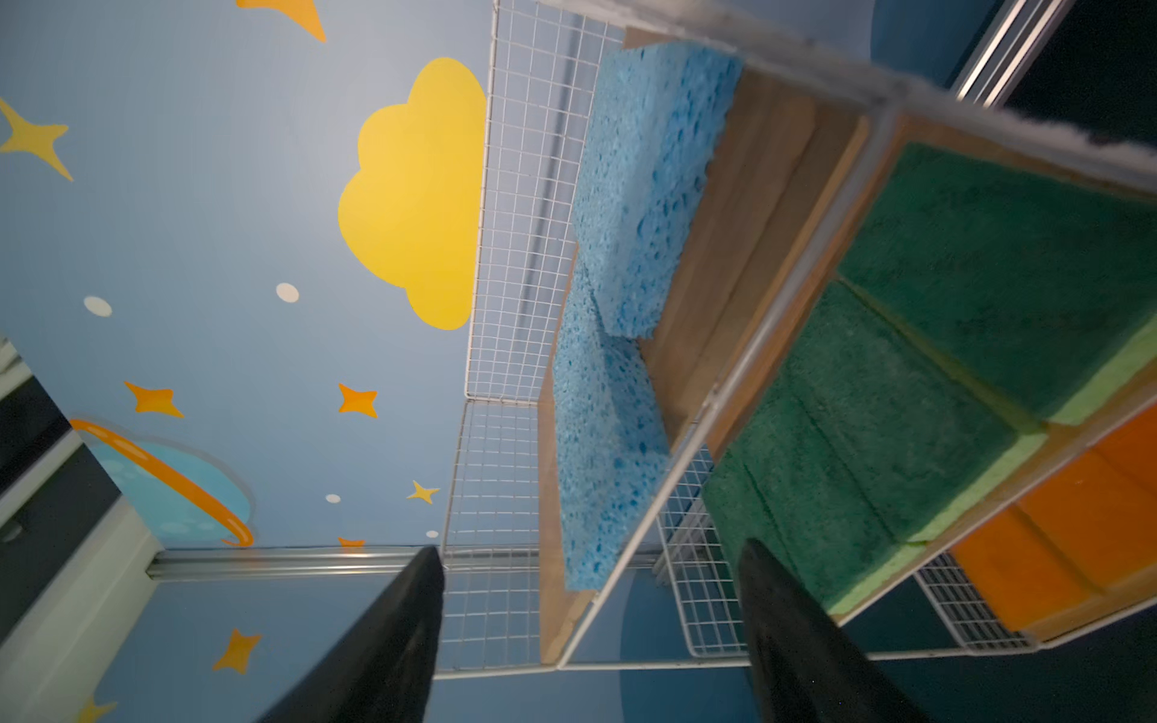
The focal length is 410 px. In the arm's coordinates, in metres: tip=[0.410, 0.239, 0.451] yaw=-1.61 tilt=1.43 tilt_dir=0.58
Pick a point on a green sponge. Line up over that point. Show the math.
Green sponge: at (1010, 259)
Going straight down, the gripper lands at: (1106, 576)
Offset right in the image ≈ 0.019 m, after correcting for the viewing angle (in raw pixels, the point is left of the landing spot)
Offset up in the image ≈ 0.104 m
Image right, in the arm's axes = (cos(yaw), sin(yaw)) = (cos(-1.61), sin(-1.61)) = (-0.039, -0.999)
Image up, in the arm's axes = (-sin(yaw), cos(yaw)) = (0.999, -0.039)
Move = offset right × image right + offset up × image up = 0.019 × (-0.039, -0.999) + 0.104 × (0.999, -0.039) = (0.103, -0.023) m
Target = tip + move = (0.410, 0.239) + (0.103, -0.023) = (0.513, 0.216) m
Length of the move = √(0.103² + (-0.023)²) = 0.106 m
Lined up before moving (within 0.02 m)? 0.106 ≥ 0.02, so no
